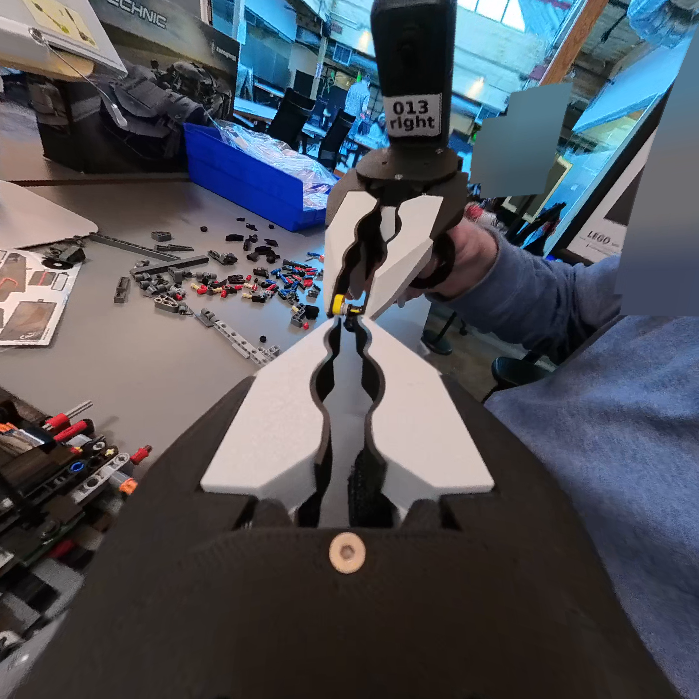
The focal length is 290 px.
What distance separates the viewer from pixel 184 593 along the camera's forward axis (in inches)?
1.76

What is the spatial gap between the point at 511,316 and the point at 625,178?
452 mm

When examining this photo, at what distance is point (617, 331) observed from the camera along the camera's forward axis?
0.884 ft

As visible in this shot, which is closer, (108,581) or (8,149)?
(108,581)

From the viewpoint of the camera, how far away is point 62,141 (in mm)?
465

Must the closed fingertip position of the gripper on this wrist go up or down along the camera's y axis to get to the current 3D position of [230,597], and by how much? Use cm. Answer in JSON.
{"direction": "down", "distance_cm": 5.3}

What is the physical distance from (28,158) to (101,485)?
0.61 meters

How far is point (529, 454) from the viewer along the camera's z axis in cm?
7.0

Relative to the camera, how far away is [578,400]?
0.25 meters

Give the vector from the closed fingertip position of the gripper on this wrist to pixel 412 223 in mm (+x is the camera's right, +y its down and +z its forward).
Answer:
(38, -61, 26)

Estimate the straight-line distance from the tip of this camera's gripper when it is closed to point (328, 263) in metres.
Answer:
0.04

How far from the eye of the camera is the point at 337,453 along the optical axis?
25.3 cm

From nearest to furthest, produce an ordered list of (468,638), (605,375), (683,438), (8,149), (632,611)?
(468,638), (632,611), (683,438), (605,375), (8,149)

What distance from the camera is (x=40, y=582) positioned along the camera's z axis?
0.444 ft

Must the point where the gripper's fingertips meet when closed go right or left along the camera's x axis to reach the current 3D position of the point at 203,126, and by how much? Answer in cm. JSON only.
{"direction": "left", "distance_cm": 30.5}

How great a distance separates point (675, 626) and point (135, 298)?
455 millimetres

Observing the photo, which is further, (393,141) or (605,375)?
(605,375)

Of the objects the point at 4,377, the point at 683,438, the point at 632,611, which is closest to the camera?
the point at 632,611

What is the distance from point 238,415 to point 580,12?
4.53m

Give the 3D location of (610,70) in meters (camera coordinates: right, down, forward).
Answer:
(4.412, -4.720, 4.954)

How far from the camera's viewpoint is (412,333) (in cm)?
45.9

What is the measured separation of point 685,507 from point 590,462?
0.165 feet

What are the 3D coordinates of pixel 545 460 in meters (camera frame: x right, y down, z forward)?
(0.151, 0.086, 0.227)

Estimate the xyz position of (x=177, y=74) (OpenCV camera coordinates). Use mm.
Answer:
(-323, -516, 549)

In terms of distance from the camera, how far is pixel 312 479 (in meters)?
0.07
